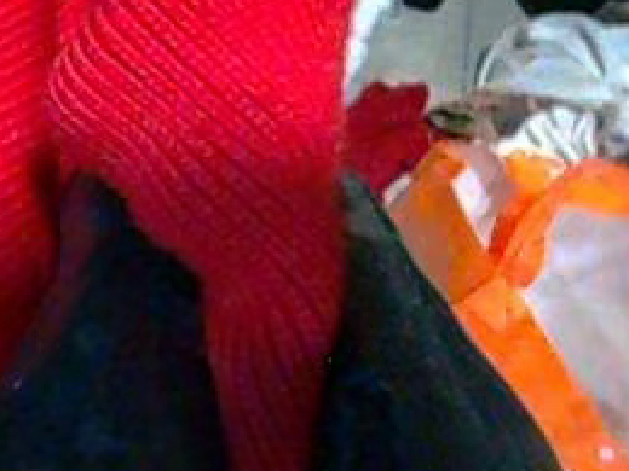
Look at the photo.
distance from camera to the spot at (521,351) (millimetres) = 771
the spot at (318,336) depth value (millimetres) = 63
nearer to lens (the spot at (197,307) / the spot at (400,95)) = spot at (197,307)
